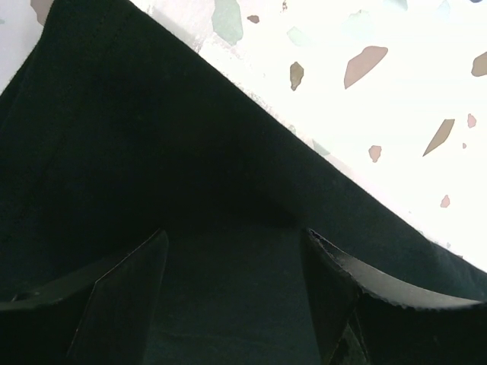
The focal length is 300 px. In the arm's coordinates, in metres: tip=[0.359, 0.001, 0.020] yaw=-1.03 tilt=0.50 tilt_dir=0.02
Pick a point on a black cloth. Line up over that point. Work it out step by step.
Black cloth: pixel (129, 141)
Spot straight below the gripper: (228, 224)
Offset right in the image ≈ -0.042 m
Offset up in the image ≈ 0.049 m
Image right, in the arm's axes = (cos(yaw), sin(yaw)) = (cos(-1.03), sin(-1.03)) = (0.515, -0.857)
Image up, in the arm's axes = (-sin(yaw), cos(yaw)) = (0.857, 0.515)
Move = offset right × image right + offset up × image up = -0.042 × (0.515, -0.857) + 0.049 × (0.857, 0.515) = (0.020, 0.061) m
Goal = tip + move = (0.359, 0.001) + (0.020, 0.061) = (0.379, 0.062) m
Distance to move = √(0.020² + 0.061²) = 0.064 m
Lined up before moving (within 0.02 m)? 0.064 ≥ 0.02, so no
